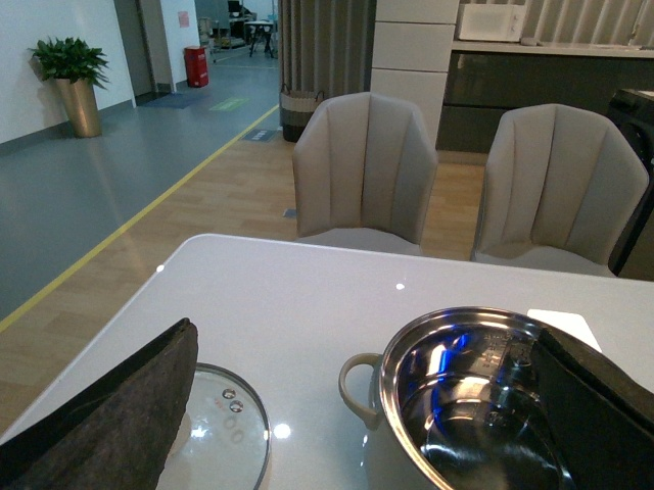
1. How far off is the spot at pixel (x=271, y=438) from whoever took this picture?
0.47 m
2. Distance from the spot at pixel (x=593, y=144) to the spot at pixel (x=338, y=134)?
0.79 m
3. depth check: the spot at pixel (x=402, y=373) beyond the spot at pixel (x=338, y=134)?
no
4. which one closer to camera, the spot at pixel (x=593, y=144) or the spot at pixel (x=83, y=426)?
the spot at pixel (x=83, y=426)
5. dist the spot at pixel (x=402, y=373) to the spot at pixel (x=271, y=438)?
0.18 m
